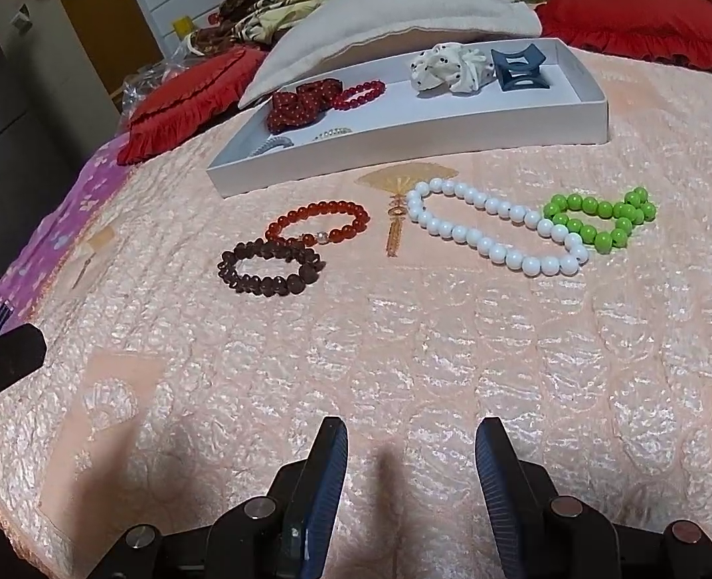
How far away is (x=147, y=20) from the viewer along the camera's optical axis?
1.09m

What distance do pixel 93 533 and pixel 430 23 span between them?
0.58m

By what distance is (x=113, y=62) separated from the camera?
3.953 feet

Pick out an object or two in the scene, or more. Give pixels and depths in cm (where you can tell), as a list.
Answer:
- white tray (400, 146): 29.1 cm
- brown bracelet (271, 269)
- green bead strand (600, 219)
- blue clip (520, 73): 33.4 cm
- orange-red bracelet (321, 223)
- white bead strand (493, 226)

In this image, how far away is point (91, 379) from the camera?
25.3 centimetres

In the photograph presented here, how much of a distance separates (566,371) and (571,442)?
31mm

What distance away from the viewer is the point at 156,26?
3.656 feet

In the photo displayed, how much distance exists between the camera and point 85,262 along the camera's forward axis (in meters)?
0.42

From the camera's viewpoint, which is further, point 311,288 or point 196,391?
point 311,288

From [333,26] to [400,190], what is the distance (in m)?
0.37

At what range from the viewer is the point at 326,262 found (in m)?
0.24

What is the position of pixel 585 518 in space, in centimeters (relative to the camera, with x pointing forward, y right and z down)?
(6.2, 4.4, 4.5)

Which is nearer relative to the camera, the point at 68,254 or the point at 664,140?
the point at 664,140

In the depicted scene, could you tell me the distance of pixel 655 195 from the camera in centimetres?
19.2

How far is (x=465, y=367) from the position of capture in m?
0.16

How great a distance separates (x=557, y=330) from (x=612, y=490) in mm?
73

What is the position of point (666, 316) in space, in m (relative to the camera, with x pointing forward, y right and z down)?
(0.141, 0.135, 0.009)

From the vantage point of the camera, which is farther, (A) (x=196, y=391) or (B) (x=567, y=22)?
(B) (x=567, y=22)
